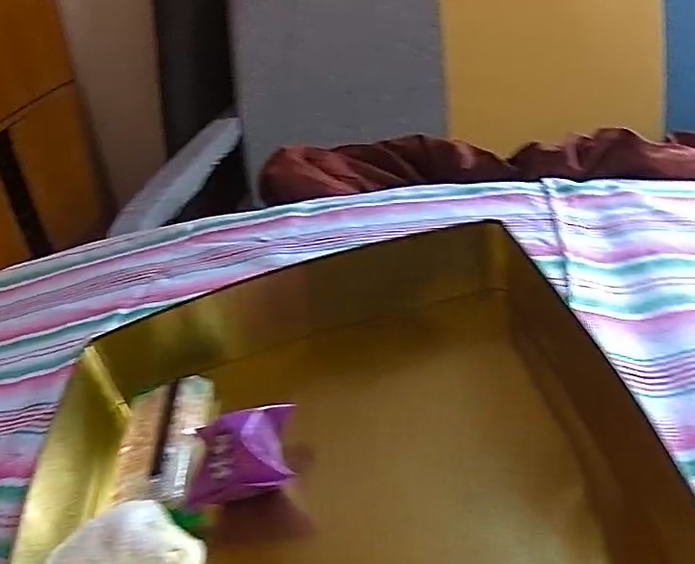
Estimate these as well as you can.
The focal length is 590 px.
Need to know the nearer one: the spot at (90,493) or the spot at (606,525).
spot at (606,525)

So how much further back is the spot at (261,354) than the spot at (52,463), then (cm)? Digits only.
9.8

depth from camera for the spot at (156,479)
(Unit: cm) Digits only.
27.8

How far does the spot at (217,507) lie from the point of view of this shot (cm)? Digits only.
27.8

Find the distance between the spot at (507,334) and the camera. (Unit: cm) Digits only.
33.4

